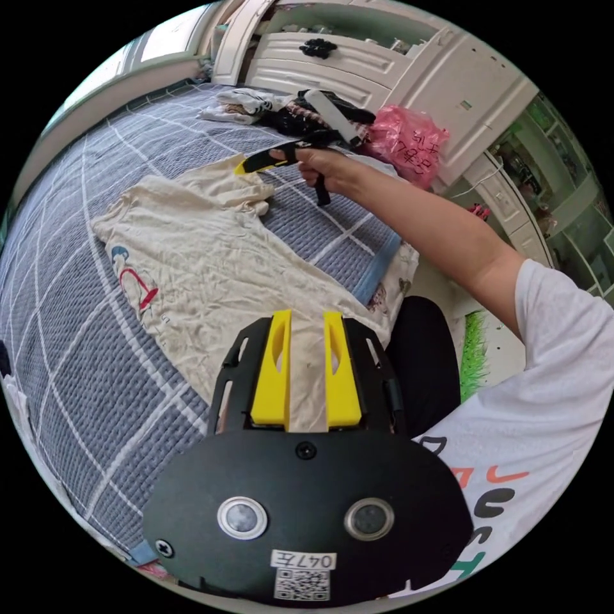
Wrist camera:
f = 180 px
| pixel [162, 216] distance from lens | 8.2 in |
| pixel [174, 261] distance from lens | 7.5 in |
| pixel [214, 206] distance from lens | 9.6 in |
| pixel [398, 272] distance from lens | 13.8 in |
